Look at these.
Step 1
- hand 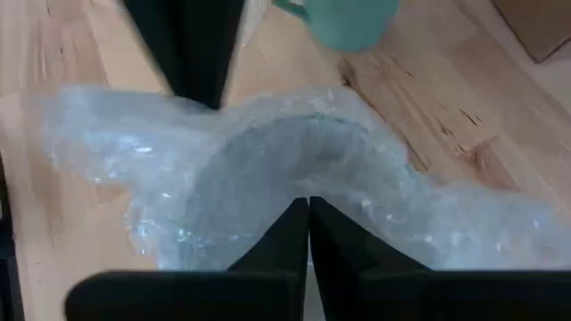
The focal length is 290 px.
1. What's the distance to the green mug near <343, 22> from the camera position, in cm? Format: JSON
{"result_cm": 21.7}
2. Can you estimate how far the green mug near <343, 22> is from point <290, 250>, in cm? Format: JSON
{"result_cm": 20.1}
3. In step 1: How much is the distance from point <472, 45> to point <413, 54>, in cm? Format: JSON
{"result_cm": 5.1}
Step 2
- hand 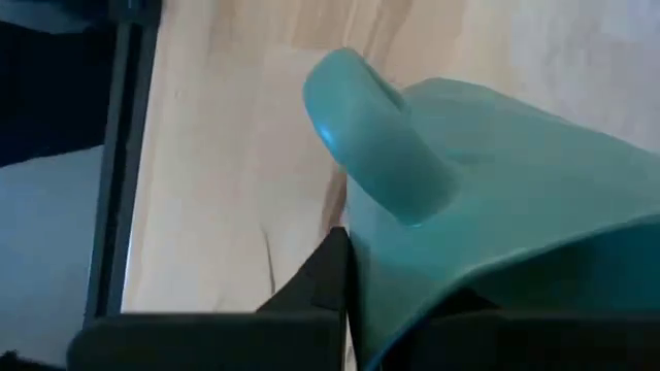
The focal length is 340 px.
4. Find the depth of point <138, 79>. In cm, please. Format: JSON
{"result_cm": 16.9}
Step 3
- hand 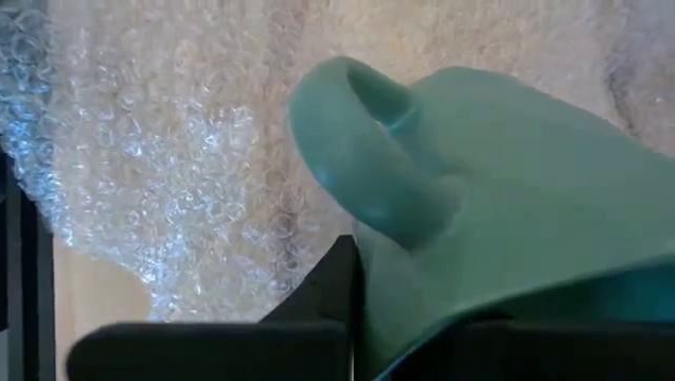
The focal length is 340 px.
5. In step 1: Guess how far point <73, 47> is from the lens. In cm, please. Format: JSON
{"result_cm": 26.5}
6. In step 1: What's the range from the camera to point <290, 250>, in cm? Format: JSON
{"result_cm": 6.5}
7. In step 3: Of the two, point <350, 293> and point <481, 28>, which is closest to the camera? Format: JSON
{"result": "point <350, 293>"}
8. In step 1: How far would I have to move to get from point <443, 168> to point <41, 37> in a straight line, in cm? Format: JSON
{"result_cm": 37.2}
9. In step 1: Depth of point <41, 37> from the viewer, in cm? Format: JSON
{"result_cm": 27.1}
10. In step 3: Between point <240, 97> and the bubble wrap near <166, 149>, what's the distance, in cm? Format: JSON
{"result_cm": 4.2}
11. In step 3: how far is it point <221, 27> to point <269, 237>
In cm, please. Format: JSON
{"result_cm": 10.3}
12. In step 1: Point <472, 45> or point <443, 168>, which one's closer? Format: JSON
{"result": "point <443, 168>"}
